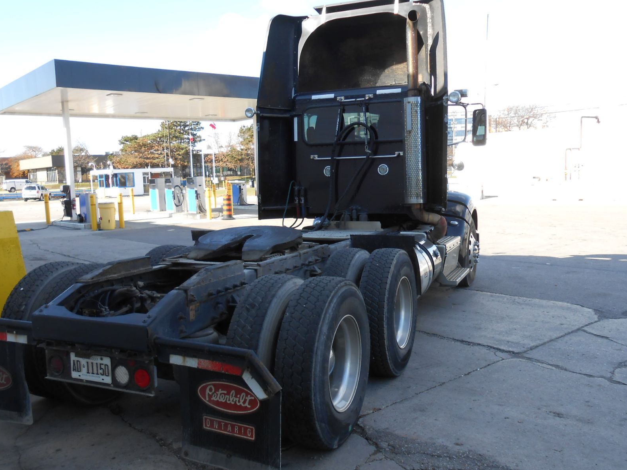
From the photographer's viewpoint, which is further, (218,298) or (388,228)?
(388,228)

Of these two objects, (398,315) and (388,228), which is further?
(388,228)

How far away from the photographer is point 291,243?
468 cm

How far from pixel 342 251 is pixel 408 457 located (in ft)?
6.52

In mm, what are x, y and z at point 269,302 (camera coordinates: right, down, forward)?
(-260, 397, 3310)

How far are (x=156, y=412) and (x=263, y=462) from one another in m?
1.57

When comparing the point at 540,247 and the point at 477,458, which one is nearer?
the point at 477,458

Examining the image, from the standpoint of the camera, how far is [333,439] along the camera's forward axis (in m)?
3.30

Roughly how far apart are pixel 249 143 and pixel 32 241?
51.6 meters

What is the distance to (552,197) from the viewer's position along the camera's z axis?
2611 centimetres

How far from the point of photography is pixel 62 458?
3354mm

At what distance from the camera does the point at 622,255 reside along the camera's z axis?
418 inches

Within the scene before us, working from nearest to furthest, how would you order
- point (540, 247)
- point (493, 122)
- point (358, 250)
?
1. point (358, 250)
2. point (540, 247)
3. point (493, 122)

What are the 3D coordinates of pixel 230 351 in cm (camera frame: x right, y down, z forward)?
(-40, 57, 273)

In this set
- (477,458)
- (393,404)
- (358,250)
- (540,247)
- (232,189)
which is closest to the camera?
(477,458)

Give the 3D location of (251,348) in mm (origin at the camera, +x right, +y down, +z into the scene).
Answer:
(-345, 628, 3129)

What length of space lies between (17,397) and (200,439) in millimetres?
1315

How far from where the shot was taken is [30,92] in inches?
688

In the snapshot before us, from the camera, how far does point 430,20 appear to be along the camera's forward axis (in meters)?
6.28

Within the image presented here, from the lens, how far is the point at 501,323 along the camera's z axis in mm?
6343

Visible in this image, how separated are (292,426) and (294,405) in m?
0.14

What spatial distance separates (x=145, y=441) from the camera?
3569mm

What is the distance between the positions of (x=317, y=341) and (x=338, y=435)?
0.63 metres
